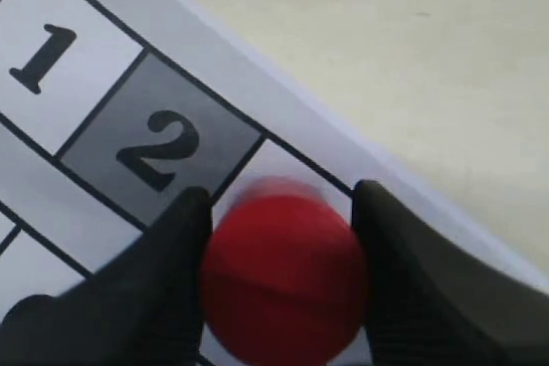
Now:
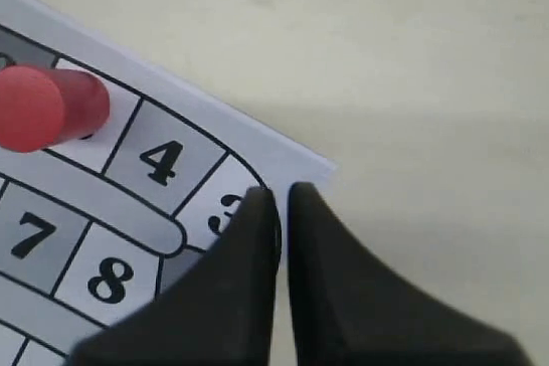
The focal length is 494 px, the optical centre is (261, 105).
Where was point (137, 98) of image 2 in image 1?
hidden
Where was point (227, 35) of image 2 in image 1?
[538, 151]
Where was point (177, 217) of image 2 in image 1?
out of view
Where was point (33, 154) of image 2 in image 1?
hidden
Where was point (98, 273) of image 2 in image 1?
out of view
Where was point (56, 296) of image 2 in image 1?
out of view
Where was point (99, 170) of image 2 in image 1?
hidden
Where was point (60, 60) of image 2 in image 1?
[266, 143]
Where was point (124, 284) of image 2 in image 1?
out of view
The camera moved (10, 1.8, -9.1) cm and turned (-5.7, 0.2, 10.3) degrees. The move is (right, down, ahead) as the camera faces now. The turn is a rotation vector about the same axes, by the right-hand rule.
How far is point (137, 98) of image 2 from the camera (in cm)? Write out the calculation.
Same point in image 1: hidden, so can't triangulate
Depth by eye ≈ 24.4 cm
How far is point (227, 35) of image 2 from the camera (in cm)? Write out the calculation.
Same point in image 1: (538, 151)
Lens distortion: small
With the camera's turn undone = (538, 151) rotated by (5.7, -0.2, -10.3) degrees = (535, 52)
Parallax in x = 535 - 227 = 308 px
Pixels from centre = 535 - 261 = 274 px
Depth = (focal length · move right - pixels from centre · move ahead) / parallax = (494 · 10 - 274 · (-9.1)) / 308 = (4940 - (-2493.4)) / 308 = 7433.4 / 308 = 24.1 cm
